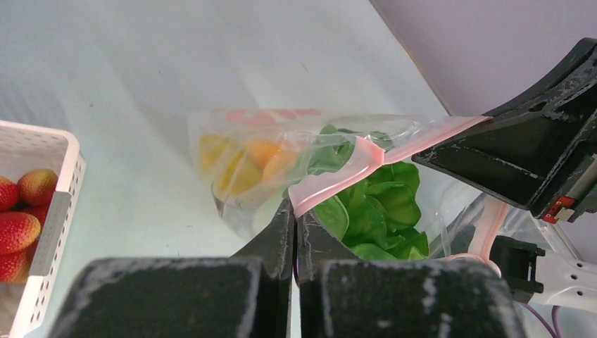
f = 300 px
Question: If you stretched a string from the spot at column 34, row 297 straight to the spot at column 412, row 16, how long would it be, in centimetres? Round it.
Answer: 79

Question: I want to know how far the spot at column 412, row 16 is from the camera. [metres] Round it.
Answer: 0.68

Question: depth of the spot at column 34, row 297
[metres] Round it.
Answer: 0.27

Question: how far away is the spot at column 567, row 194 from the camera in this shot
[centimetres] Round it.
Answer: 18

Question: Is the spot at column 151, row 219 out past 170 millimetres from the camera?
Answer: Yes

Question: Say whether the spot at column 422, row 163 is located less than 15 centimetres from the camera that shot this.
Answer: No

